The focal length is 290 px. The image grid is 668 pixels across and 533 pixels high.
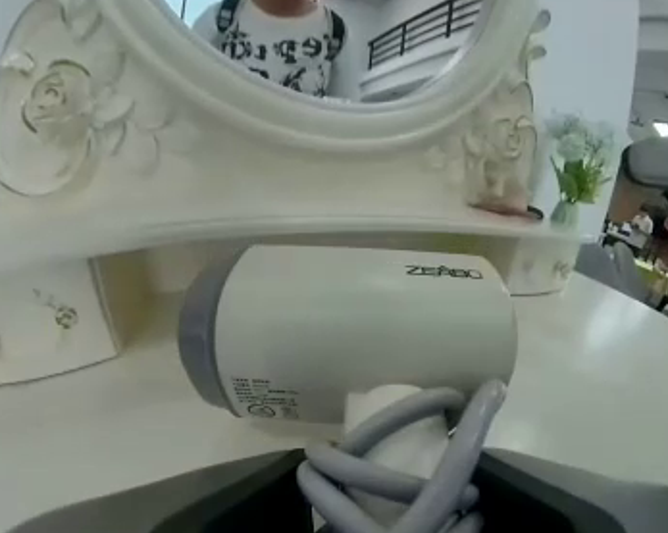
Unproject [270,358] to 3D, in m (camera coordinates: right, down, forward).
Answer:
(-0.021, 0.029, 0.089)

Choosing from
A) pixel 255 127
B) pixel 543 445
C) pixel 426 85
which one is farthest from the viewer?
pixel 426 85

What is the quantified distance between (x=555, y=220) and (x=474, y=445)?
1.759 feet

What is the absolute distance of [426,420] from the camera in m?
0.075

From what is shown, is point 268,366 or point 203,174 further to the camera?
point 203,174

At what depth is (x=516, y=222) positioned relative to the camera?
0.308 m

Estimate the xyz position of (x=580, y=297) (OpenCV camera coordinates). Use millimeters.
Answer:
(368, 36, 341)

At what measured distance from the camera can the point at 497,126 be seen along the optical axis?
1.136ft

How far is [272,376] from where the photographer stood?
0.090 meters

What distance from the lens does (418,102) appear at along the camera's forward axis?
1.017 ft

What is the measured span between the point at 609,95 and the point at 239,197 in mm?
848

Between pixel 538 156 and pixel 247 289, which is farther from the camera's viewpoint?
pixel 538 156

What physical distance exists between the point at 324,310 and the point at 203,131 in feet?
0.787

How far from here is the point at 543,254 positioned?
0.307 m

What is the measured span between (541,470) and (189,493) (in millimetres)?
88

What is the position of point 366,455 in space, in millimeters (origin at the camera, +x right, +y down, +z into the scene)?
(8, 56, 75)

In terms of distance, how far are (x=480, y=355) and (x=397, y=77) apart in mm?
352

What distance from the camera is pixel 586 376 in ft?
0.613

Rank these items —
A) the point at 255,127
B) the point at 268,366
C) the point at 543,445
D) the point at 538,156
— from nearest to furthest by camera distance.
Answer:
the point at 268,366
the point at 543,445
the point at 255,127
the point at 538,156

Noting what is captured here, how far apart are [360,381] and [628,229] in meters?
7.360

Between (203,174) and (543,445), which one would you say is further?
(203,174)

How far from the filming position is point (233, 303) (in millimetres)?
93

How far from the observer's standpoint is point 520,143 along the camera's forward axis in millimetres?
360
